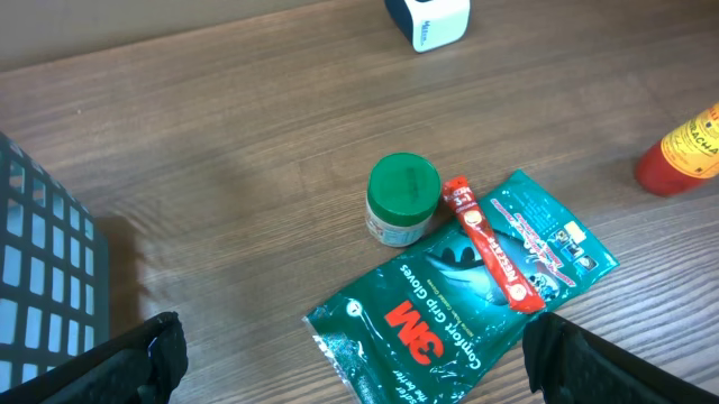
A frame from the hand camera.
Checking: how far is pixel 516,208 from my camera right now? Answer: about 0.391 meters
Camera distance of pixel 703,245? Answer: about 0.389 meters
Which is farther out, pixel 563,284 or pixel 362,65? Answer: pixel 362,65
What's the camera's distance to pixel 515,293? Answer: about 0.345 meters
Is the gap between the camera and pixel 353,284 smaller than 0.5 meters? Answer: yep
